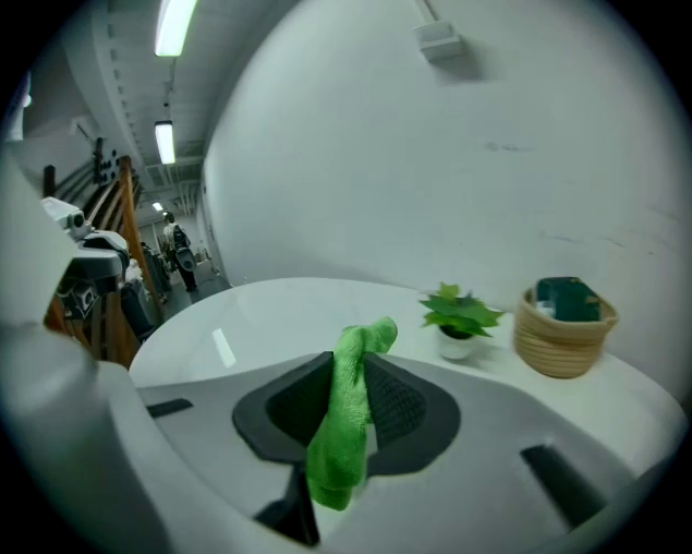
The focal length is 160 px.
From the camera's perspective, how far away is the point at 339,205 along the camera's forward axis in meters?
0.472

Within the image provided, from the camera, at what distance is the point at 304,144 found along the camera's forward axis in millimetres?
471

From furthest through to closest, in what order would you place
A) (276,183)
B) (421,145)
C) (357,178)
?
(276,183) → (357,178) → (421,145)

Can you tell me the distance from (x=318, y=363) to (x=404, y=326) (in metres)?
0.232

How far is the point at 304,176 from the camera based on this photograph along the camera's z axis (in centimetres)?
52.4

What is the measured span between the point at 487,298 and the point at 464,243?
130 millimetres

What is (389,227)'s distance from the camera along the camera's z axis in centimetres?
39.2

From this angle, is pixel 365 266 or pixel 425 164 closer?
pixel 425 164

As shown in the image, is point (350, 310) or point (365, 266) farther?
point (365, 266)

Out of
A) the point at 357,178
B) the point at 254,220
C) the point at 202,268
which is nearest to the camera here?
the point at 357,178

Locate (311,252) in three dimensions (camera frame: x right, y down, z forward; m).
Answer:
(-0.140, -0.098, 0.643)

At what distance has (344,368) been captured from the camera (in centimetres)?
10.8

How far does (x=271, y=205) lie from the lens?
738 millimetres

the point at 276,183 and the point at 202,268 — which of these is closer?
the point at 276,183

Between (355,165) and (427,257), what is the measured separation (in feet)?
1.004

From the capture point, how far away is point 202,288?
8.771 feet

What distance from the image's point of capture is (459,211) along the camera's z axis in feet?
0.902

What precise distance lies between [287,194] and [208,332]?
58.1 centimetres

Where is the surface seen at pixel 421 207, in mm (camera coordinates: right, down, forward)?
(166, -152, 324)

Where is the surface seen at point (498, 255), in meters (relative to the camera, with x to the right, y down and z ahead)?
(0.300, -0.040, 0.249)

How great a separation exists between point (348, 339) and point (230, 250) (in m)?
2.169

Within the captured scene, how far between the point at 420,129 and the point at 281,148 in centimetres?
57.0

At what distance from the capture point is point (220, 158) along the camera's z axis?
47.13 inches
